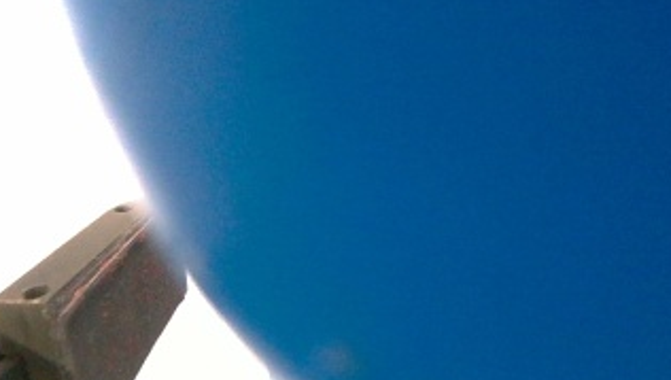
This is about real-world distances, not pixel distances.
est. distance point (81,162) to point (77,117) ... 27 millimeters
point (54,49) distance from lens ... 237 millimeters
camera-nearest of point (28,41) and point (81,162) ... point (81,162)
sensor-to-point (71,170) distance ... 192 millimeters
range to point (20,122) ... 208 millimeters
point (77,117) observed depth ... 209 millimeters
